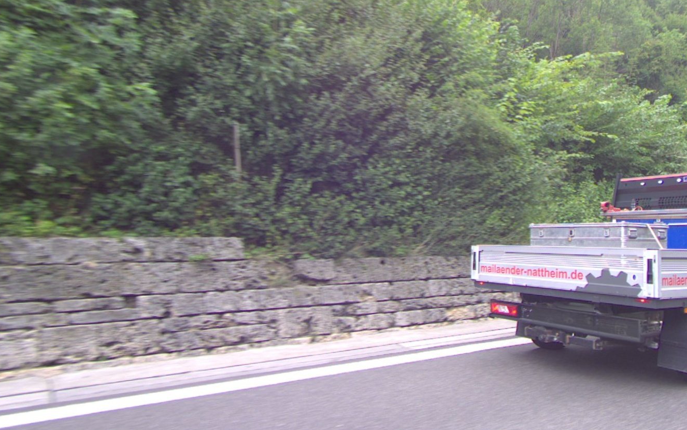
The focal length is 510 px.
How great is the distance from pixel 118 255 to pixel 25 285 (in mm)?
951

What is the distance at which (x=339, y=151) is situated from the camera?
7.57 m

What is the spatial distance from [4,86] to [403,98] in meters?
5.30

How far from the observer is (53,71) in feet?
19.8

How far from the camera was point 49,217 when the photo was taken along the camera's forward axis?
5746 mm

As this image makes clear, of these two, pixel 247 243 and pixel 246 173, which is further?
pixel 246 173

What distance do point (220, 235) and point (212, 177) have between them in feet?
3.24

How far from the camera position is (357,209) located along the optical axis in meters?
7.69

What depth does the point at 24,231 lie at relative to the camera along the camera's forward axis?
5.43 metres

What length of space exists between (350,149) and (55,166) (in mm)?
3986

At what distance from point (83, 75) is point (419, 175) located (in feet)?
16.5

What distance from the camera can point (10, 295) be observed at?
5.20 metres

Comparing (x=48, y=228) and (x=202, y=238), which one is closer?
(x=48, y=228)

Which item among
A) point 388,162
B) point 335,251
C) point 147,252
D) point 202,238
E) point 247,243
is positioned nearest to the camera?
point 147,252

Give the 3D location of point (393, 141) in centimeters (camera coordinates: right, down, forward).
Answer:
(82, -116, 846)

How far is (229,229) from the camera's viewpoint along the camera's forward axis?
285 inches

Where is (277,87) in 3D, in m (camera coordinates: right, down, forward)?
(-0.93, -1.71, 7.15)

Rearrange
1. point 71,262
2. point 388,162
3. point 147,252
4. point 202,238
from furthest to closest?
point 388,162
point 202,238
point 147,252
point 71,262

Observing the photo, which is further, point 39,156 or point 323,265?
point 323,265

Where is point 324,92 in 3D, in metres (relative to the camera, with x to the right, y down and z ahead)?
(-0.30, -1.78, 7.71)

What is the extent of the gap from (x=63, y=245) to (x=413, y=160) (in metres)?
5.28

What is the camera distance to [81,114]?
6003 millimetres

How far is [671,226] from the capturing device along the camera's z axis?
5.50 meters
